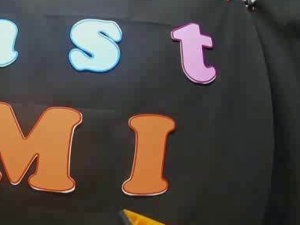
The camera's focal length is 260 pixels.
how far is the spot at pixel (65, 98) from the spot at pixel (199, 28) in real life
67.0 centimetres.
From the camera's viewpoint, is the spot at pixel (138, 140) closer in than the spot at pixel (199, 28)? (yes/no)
Yes.
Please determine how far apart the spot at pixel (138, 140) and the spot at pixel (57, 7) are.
71.0 centimetres.
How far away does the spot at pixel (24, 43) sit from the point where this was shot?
86.8 centimetres.
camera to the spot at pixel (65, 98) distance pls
84.1 centimetres.
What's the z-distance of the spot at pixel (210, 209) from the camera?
88.8 centimetres.
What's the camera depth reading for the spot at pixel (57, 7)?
95.1 centimetres.
